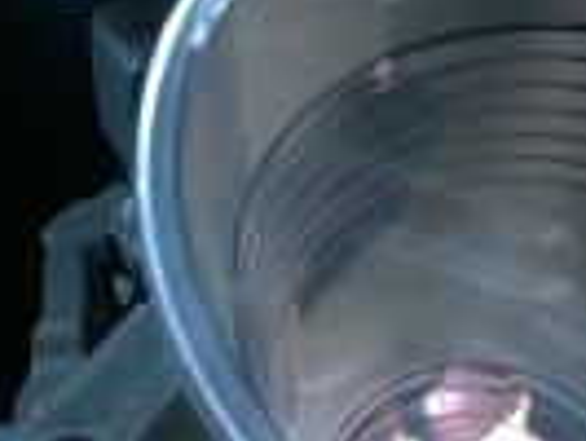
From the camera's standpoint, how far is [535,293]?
132 mm

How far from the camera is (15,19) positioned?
31.33 inches

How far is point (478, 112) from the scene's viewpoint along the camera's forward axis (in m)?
0.110

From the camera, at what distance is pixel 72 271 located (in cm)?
18.9
